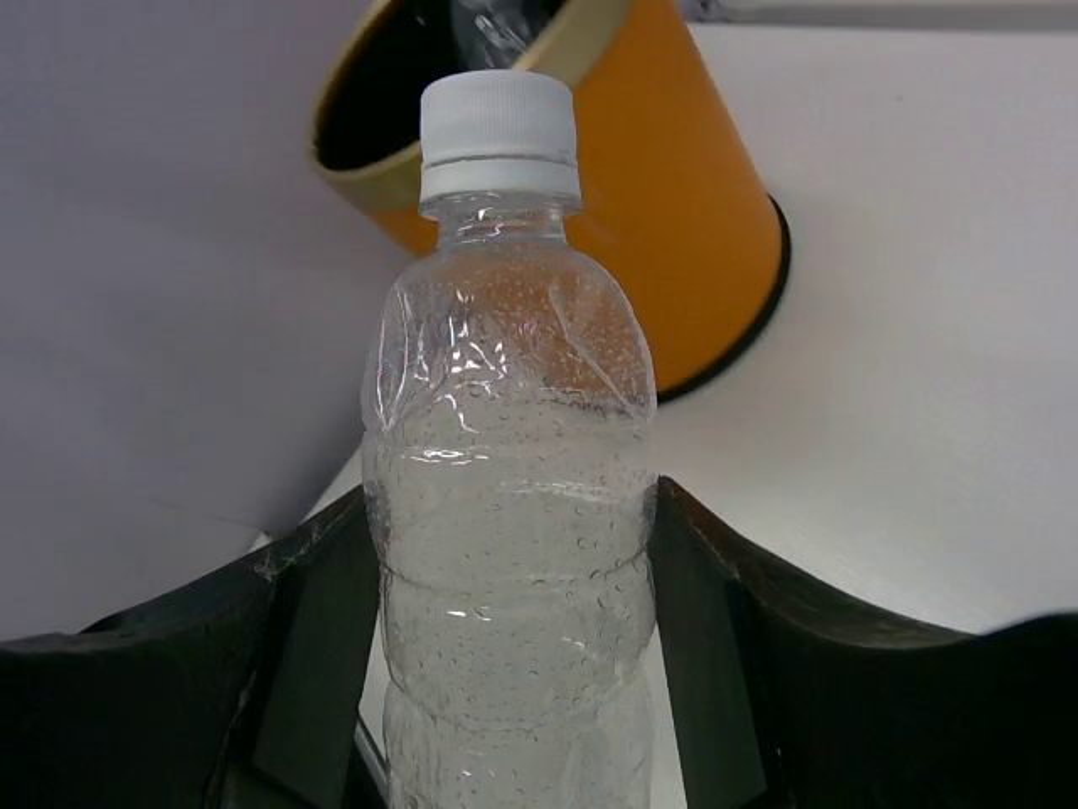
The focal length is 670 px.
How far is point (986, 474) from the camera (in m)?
0.355
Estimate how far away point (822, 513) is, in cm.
39.4
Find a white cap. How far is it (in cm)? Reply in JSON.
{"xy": [496, 127], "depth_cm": 11.7}
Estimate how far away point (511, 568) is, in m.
0.114
